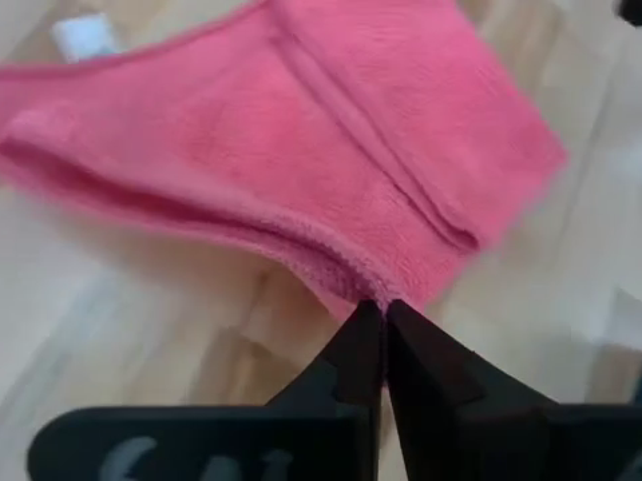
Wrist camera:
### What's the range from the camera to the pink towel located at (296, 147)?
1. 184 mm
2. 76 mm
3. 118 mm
1

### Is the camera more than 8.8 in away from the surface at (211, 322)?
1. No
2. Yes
1

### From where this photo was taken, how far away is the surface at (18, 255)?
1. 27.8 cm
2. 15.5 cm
2

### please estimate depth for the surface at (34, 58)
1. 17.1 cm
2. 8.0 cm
1

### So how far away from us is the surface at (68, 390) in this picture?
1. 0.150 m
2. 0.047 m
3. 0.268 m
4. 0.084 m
1

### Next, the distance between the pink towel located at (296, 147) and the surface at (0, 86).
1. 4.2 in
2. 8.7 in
1

